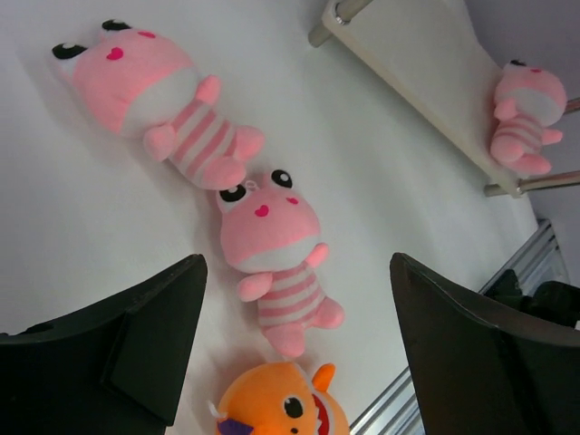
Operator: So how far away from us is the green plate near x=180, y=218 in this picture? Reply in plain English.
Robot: The camera can't see the green plate from here.
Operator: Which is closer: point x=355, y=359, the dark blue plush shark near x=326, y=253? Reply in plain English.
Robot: I'd need a view that shows the dark blue plush shark, and this one doesn't.
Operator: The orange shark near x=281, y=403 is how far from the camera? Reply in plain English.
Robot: 13.6 inches or so.
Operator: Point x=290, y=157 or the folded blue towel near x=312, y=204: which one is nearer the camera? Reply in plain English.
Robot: I can't find the folded blue towel in this picture.
